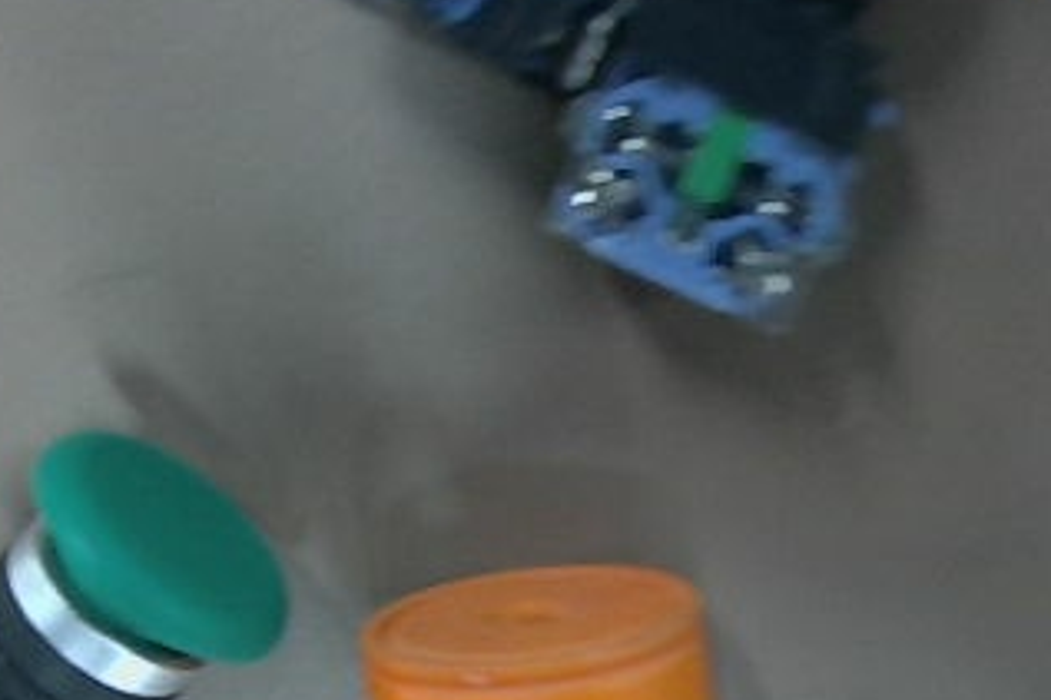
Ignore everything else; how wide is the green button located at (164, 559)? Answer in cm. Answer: 4 cm
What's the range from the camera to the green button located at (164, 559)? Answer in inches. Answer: 8 in
